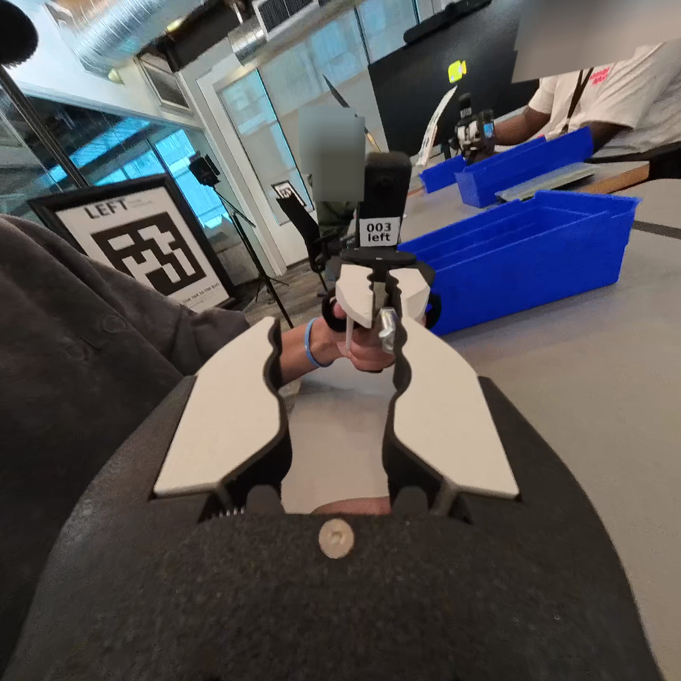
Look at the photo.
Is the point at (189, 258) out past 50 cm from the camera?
Yes

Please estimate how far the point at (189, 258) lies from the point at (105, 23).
My estimate is 339.5 cm.

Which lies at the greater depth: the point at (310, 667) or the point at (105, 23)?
The point at (105, 23) is farther.

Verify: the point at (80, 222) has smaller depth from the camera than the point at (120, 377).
No

